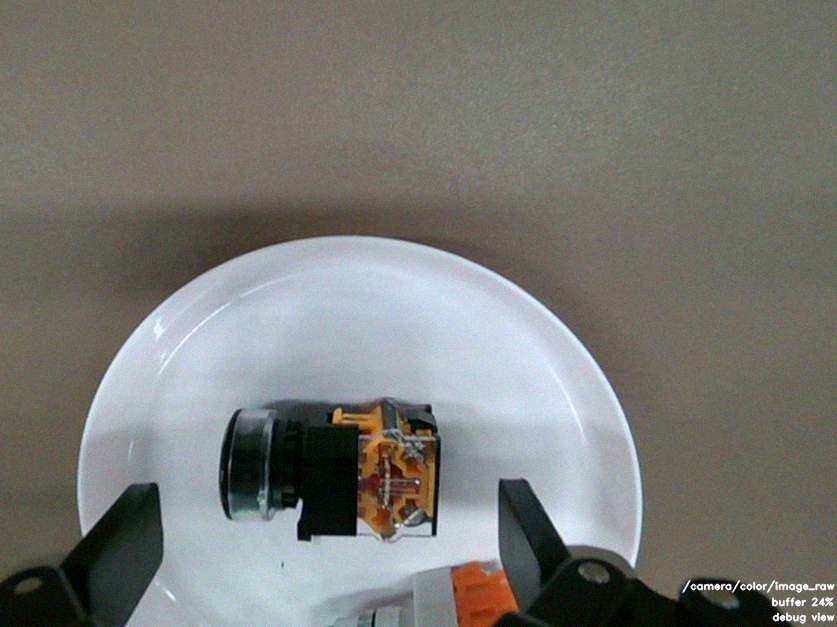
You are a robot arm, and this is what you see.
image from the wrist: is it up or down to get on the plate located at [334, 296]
Up
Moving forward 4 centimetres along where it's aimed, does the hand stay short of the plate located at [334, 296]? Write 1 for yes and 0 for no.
0
